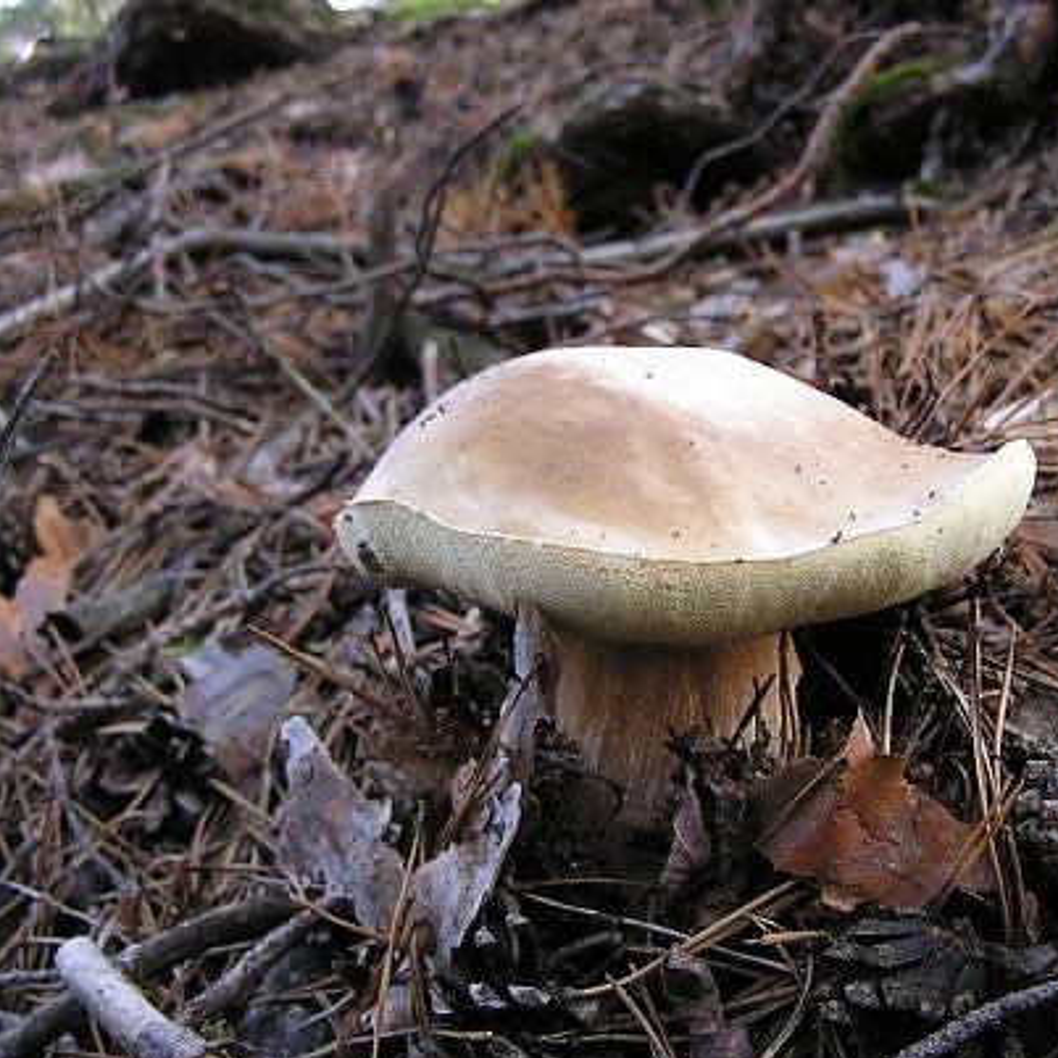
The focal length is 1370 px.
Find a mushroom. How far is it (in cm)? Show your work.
Location: (669, 532)
Edges: (338, 522), (1001, 538)
Span in the image = √((1001 - 338)² + (538 - 522)²) = 663 px
Actual span ≈ 11.1 cm
Depth = focal length · actual span / span in the image = 1370 · 11.1 / 663 = 22.9 cm
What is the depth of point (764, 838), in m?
0.234
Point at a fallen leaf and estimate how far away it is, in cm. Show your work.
Location: (864, 832)
Edges: (756, 796), (990, 877)
Span in the image = √((990 - 756)² + (877 - 796)²) = 248 px
Actual span ≈ 4.1 cm
Depth = focal length · actual span / span in the image = 1370 · 4.1 / 248 = 22.6 cm
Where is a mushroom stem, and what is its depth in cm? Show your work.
Location: (661, 706)
Edges: (575, 740), (796, 659)
Span in the image = √((796 - 575)² + (740 - 659)²) = 235 px
Actual span ≈ 4.3 cm
Depth = focal length · actual span / span in the image = 1370 · 4.3 / 235 = 25.1 cm
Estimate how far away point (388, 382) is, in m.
0.496
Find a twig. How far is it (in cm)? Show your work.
Location: (798, 169)
Edges: (609, 282), (919, 30)
Span in the image = √((919 - 609)² + (282 - 30)²) = 400 px
Actual span ≈ 16.9 cm
Depth = focal length · actual span / span in the image = 1370 · 16.9 / 400 = 57.9 cm
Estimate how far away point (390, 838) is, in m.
0.255
